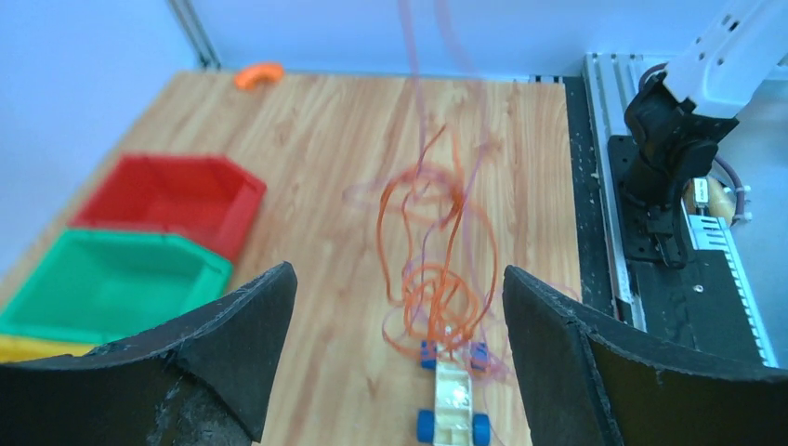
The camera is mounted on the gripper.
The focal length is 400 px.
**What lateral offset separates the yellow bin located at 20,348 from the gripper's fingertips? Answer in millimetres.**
left by 345 millimetres

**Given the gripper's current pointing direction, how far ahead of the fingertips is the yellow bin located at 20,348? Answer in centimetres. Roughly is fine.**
6 centimetres

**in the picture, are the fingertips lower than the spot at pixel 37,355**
no

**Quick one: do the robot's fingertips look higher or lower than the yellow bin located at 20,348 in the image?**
higher

